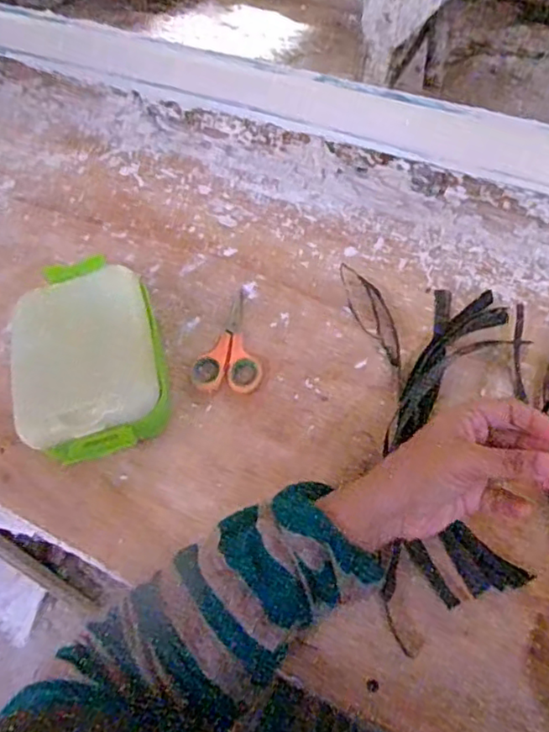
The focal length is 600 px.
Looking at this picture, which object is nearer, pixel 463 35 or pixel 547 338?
pixel 547 338

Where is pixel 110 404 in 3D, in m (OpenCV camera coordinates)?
(-0.129, 0.030, 0.476)

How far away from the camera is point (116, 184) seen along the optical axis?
0.71 m

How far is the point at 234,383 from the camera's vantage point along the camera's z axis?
53.3 centimetres

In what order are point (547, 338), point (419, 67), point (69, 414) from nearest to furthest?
point (69, 414)
point (547, 338)
point (419, 67)

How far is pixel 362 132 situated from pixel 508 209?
0.613ft

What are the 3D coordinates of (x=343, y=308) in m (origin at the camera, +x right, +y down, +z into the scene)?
(0.067, -0.056, 0.577)

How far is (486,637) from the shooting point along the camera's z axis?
0.41m

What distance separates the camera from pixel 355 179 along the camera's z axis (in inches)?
26.31

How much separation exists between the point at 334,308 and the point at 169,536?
10.13 inches

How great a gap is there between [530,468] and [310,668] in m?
0.20

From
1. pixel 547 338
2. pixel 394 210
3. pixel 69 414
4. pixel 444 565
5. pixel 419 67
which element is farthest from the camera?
pixel 419 67

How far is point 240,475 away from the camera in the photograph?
49.4cm

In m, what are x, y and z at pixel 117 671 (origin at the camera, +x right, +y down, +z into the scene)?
(-0.095, 0.185, 0.368)

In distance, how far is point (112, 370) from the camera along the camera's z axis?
19.25 inches

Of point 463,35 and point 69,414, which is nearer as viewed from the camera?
point 69,414

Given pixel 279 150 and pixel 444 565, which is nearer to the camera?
pixel 444 565

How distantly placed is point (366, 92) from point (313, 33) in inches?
79.25

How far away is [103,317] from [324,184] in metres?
0.30

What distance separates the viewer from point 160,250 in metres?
0.64

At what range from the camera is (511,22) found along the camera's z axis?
207.3 centimetres

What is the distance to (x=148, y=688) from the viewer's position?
37.5cm

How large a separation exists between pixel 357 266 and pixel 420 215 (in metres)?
0.10
